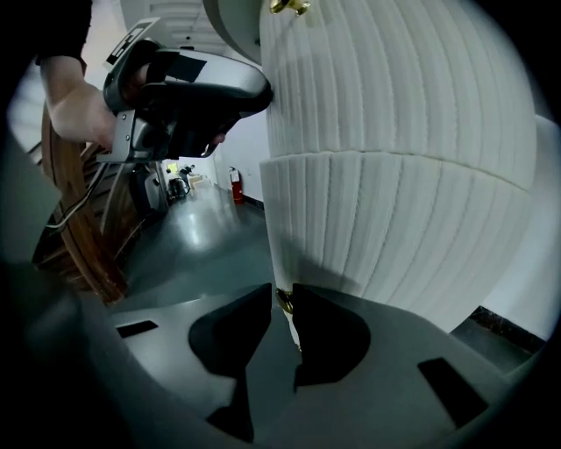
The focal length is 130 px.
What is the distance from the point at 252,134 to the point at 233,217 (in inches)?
32.54

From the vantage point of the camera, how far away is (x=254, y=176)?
131.8 cm

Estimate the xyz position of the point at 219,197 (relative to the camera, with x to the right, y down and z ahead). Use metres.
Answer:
(-1.049, -0.444, 2.106)

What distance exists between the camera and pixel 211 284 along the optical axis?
0.555 meters

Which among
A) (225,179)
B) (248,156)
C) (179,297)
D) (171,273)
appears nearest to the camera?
(179,297)

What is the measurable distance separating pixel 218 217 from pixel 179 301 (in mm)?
954

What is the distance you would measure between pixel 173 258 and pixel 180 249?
0.337ft

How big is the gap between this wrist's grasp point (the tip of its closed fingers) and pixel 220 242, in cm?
88.8

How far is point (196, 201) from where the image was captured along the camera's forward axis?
2065mm

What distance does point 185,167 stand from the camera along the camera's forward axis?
16.029 ft

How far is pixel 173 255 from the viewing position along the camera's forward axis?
2.468 feet

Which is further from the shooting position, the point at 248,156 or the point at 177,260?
the point at 248,156

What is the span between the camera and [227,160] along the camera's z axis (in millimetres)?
1969

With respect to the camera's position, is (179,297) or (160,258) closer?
(179,297)

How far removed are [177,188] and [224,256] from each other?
9.964 feet

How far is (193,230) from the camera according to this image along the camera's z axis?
1.081m

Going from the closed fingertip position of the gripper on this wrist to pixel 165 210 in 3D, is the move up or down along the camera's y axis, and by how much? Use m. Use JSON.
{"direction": "up", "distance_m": 0.257}

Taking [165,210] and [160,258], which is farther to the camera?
[165,210]

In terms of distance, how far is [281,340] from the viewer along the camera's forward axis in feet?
1.177

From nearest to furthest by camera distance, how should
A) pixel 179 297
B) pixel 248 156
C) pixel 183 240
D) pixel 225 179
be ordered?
pixel 179 297, pixel 183 240, pixel 248 156, pixel 225 179

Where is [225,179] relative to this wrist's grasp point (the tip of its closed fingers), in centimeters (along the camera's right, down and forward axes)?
(-106.8, -91.4, 227.0)

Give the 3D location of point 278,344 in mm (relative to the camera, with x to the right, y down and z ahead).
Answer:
(-10, 398, 349)

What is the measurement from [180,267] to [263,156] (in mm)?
1044

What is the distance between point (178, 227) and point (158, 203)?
78.9 cm

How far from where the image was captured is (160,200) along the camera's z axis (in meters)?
1.548

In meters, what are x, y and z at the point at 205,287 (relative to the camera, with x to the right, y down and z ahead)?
(-0.358, 0.299, 0.541)
